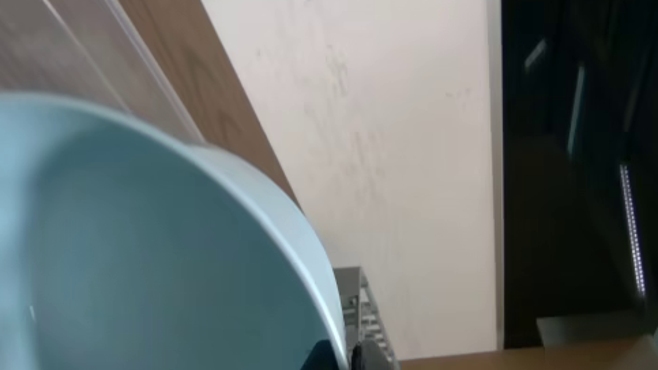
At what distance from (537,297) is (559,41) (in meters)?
0.70

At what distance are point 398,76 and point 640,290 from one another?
936mm

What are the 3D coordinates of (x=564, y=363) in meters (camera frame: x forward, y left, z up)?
(1.141, -0.639, -0.485)

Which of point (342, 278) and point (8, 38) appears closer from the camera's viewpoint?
point (8, 38)

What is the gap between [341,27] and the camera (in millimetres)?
600

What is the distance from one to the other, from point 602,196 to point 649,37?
33.8cm

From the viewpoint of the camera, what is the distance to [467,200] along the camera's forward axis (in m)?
0.82

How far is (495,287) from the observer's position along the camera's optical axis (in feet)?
3.35

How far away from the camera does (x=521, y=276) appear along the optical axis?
103.4 cm

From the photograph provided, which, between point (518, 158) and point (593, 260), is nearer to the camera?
point (518, 158)

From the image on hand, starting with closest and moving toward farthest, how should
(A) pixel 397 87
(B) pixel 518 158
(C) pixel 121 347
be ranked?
(C) pixel 121 347 → (A) pixel 397 87 → (B) pixel 518 158

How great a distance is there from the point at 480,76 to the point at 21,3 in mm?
561

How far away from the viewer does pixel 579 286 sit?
1069 mm

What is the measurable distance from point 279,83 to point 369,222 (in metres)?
0.34

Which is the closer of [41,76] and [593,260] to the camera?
[41,76]

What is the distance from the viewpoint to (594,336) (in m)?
1.21

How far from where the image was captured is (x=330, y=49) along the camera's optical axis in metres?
0.62

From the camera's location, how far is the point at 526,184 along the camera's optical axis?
2.722ft

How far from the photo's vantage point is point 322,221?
86.3 centimetres

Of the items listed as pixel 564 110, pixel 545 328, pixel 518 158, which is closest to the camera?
pixel 564 110

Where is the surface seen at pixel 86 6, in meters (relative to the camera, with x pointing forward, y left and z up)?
(0.243, 0.128, 0.095)

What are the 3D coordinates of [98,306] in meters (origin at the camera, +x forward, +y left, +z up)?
(0.138, 0.071, -0.038)

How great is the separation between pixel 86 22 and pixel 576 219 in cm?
94.6
